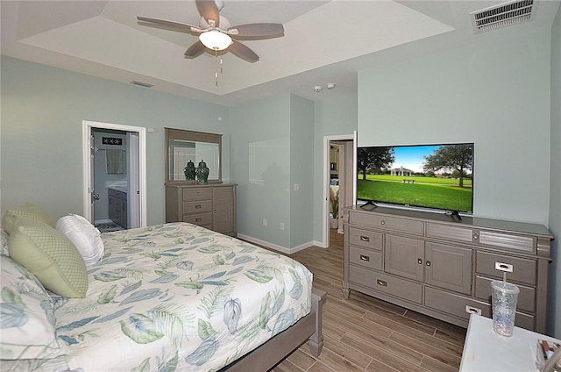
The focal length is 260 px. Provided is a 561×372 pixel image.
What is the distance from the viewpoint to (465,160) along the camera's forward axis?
244 cm

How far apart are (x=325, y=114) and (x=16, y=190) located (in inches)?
175

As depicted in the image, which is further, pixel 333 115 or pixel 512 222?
pixel 333 115

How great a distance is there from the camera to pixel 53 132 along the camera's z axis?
3316 mm

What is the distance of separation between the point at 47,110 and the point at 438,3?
437cm

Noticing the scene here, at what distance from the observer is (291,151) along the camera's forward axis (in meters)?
4.36

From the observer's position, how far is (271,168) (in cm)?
462

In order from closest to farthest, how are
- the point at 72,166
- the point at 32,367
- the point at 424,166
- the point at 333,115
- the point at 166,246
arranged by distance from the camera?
the point at 32,367, the point at 166,246, the point at 424,166, the point at 72,166, the point at 333,115

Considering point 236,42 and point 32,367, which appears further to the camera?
point 236,42

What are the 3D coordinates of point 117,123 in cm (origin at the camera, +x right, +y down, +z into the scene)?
(-242, -93, 387)

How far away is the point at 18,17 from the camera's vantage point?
228 cm

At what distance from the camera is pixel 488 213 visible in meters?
2.51

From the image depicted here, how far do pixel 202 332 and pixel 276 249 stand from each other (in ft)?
11.0

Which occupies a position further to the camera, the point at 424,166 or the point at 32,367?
the point at 424,166

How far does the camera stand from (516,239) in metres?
2.00

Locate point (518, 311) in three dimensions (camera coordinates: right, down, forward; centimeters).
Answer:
(181, 96, 199)

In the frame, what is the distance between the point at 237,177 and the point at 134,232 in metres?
2.70

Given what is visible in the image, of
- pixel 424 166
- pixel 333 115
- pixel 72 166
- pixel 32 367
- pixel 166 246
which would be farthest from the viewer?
pixel 333 115

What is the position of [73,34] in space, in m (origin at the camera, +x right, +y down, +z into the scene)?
(-2.31, -1.69, 2.91)

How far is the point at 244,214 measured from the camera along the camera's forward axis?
16.9 feet

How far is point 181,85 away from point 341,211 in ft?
13.3

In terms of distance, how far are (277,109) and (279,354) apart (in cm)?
368

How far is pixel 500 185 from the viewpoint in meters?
2.45
